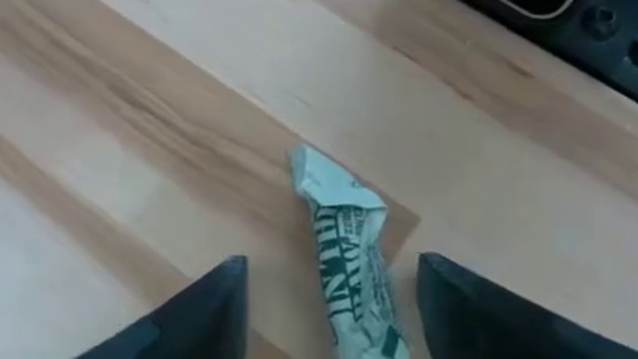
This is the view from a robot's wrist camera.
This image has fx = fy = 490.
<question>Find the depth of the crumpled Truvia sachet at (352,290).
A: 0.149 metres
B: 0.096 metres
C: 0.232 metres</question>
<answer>B: 0.096 metres</answer>
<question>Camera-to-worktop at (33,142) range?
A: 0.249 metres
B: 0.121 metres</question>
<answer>B: 0.121 metres</answer>
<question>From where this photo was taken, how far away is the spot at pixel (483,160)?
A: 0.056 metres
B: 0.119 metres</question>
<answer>B: 0.119 metres</answer>
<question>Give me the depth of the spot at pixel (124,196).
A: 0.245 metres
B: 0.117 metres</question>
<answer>B: 0.117 metres</answer>
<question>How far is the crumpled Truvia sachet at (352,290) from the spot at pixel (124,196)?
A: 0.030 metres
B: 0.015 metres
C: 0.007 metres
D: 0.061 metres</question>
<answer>D: 0.061 metres</answer>
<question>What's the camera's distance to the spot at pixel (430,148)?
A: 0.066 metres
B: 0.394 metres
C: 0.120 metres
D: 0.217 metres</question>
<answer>C: 0.120 metres</answer>
